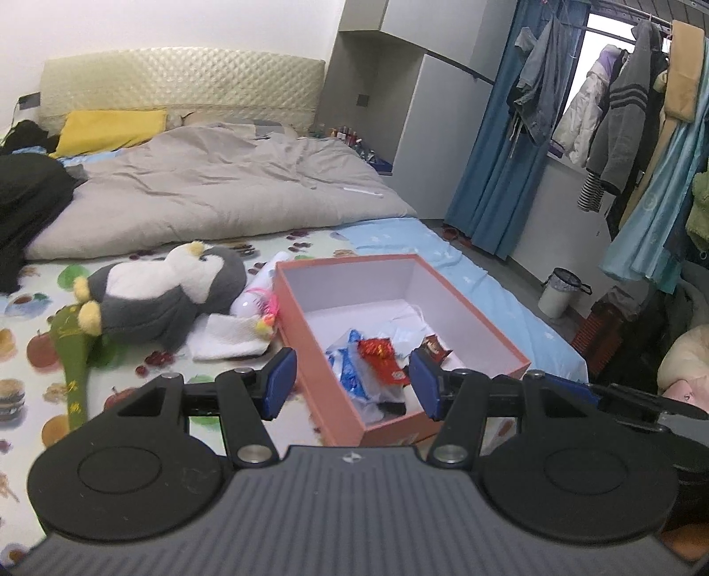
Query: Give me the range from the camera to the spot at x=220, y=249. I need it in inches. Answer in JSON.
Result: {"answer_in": 23.0}
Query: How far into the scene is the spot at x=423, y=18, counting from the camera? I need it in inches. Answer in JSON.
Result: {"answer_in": 58.3}
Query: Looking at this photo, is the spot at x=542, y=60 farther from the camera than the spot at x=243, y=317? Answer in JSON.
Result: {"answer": true}
